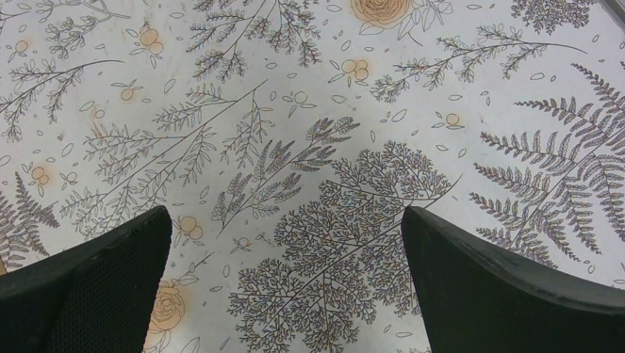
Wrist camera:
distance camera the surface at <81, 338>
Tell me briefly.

8.4 cm from the camera.

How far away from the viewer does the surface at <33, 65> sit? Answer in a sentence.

It's about 27.0 cm away.

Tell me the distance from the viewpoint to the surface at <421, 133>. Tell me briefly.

25.4 cm.

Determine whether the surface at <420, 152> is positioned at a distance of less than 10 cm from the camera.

No.

